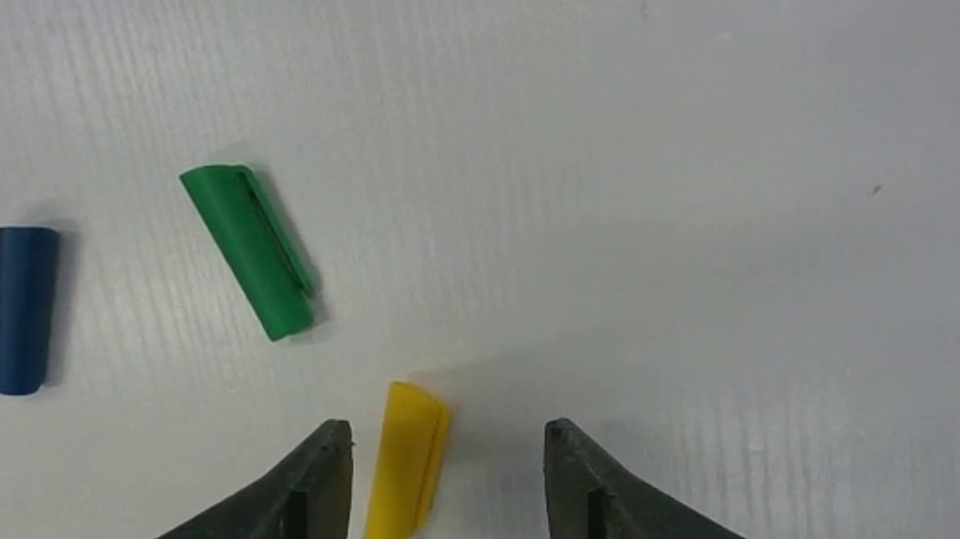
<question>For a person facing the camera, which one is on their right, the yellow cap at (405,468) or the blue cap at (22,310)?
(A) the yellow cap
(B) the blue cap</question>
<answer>B</answer>
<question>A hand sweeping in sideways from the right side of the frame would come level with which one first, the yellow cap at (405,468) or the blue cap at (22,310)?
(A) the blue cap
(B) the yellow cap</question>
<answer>B</answer>
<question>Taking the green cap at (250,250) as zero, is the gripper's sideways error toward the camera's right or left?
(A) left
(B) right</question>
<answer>B</answer>
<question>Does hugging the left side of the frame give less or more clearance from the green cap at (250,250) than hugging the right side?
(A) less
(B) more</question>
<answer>A</answer>
